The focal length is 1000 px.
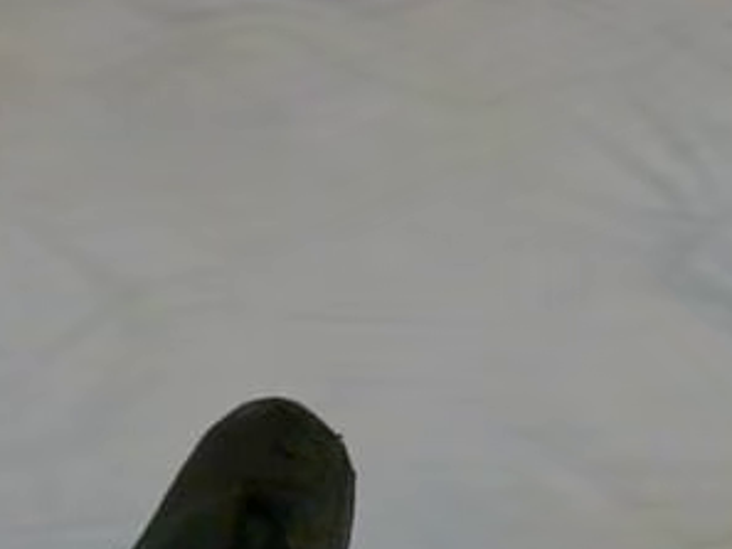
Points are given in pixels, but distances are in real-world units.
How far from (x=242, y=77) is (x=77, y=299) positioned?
185 millimetres

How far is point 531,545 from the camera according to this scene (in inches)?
11.24

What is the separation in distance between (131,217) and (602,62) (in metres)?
0.240

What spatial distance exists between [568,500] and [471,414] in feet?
0.150

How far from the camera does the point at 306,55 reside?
552mm

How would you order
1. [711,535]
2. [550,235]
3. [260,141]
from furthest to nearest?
[260,141] → [550,235] → [711,535]

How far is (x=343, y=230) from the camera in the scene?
1.363 feet

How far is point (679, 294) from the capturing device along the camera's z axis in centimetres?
35.6

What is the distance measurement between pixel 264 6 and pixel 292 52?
0.071m

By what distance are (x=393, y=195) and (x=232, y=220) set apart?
0.068 metres

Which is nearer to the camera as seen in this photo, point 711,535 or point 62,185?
point 711,535

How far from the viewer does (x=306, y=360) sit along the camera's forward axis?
13.98 inches

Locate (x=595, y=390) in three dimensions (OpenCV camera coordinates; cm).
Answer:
(7.6, 3.9, 32.5)

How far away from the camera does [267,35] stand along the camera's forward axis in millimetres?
578

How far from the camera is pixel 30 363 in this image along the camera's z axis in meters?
0.372

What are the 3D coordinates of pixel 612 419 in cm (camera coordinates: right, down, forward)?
(8.0, 4.7, 31.5)

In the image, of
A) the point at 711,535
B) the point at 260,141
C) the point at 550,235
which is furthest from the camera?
the point at 260,141

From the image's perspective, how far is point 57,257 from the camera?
424 millimetres

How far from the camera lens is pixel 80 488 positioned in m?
0.320

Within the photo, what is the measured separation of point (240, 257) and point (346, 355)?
0.256ft

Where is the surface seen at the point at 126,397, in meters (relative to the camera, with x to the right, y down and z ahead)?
(-0.081, 0.043, 0.351)

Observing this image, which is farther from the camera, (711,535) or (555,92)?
(555,92)
